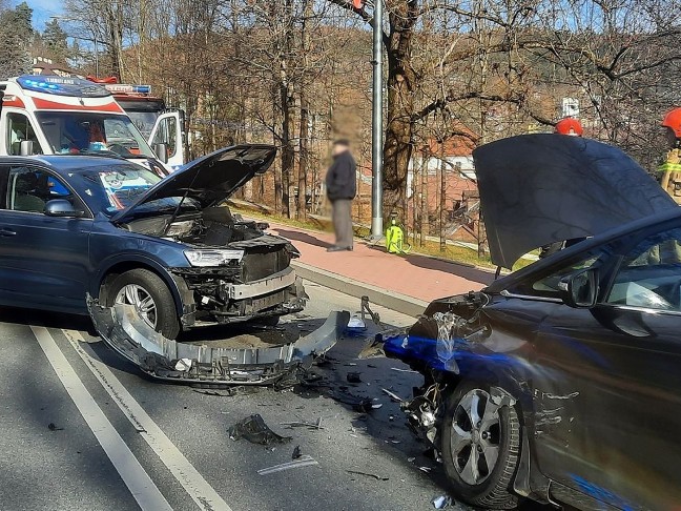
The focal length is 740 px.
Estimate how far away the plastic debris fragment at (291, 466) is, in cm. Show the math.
Opposite edges: (257, 471), (315, 459)
Actual size ~ 35.7 cm
Size in pixels = sqrt((315 - 257)**2 + (471 - 459)**2) = 59 px
Distance = focal length * actual size / size in pixels = 740 * 35.7 / 59 = 447.8 cm
